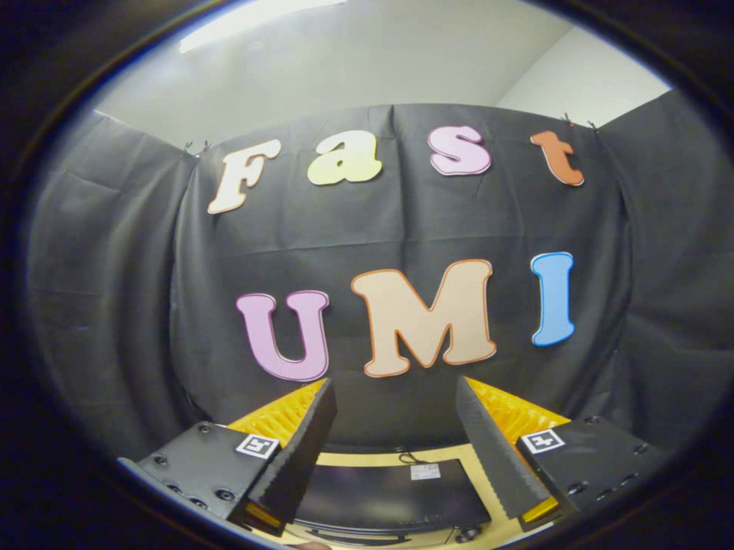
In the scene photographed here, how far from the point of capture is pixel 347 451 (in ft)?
1.983

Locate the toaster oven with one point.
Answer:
(385, 493)

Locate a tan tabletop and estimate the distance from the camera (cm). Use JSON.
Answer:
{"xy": [363, 459], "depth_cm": 56.7}

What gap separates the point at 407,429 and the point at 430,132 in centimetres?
111.0

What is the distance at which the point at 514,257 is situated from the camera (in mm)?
630

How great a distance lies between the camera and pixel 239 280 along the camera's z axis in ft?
2.344

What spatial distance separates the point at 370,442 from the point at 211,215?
3.358 ft

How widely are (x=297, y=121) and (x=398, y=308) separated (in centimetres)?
90.3

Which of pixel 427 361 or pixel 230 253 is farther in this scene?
pixel 230 253

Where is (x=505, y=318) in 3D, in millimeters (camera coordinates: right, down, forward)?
(382, 139, 610)

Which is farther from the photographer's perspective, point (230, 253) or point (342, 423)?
point (230, 253)

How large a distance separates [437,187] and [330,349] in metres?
0.617

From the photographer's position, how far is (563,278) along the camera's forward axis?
599 millimetres

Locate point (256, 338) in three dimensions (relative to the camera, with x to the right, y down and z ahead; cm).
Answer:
(-33.8, 21.3, 68.2)

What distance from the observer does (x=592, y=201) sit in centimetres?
61.9

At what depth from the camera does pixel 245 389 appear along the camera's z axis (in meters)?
0.663

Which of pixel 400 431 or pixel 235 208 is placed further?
pixel 235 208

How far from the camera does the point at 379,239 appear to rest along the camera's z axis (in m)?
0.682

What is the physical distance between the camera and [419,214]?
0.681 meters
